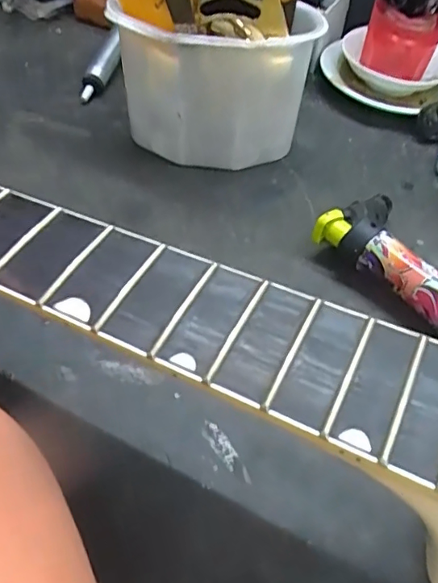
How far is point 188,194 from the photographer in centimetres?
39.1

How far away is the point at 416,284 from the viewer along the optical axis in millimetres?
311

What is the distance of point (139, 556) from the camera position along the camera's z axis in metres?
0.233

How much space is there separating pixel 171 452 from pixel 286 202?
0.204 meters

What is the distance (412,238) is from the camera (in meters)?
0.377

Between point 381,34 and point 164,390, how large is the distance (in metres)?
0.370

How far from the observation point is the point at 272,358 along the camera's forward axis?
181 millimetres

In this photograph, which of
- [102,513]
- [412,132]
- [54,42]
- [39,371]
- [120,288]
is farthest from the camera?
[54,42]

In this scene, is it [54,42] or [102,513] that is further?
[54,42]

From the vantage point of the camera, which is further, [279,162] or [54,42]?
[54,42]

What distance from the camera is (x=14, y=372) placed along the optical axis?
28.5 centimetres

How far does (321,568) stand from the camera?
0.769 feet

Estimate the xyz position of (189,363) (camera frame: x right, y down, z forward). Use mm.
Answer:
(-10, 24, 182)

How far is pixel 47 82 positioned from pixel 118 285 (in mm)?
352

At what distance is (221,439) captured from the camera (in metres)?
0.272

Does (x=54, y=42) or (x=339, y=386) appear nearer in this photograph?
(x=339, y=386)

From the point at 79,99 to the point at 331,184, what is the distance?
22.2 cm

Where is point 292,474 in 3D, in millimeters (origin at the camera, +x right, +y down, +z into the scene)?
(36, 90, 261)

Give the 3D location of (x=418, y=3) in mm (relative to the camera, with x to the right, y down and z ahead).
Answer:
(163, -236, 440)

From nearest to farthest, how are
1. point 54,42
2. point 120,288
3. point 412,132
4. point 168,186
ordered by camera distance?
point 120,288 → point 168,186 → point 412,132 → point 54,42

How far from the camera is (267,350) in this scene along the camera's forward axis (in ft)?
0.604

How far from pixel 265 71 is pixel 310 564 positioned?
292 mm

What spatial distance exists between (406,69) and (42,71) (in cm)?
32.7
